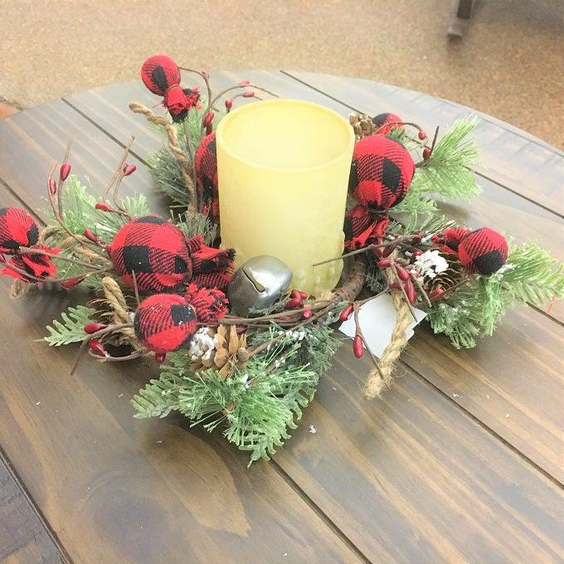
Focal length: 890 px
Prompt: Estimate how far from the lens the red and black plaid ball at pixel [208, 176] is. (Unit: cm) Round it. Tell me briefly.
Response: Roughly 66 centimeters.

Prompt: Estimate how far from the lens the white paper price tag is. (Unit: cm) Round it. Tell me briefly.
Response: Roughly 62 centimeters.

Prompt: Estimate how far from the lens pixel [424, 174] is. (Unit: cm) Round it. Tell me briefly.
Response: Roughly 72 centimeters.

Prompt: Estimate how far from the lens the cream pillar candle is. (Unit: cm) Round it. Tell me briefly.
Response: Roughly 56 centimeters.

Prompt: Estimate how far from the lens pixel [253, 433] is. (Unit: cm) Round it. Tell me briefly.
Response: Roughly 56 centimeters.

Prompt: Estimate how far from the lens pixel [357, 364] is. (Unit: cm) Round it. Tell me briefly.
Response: Roughly 61 centimeters.

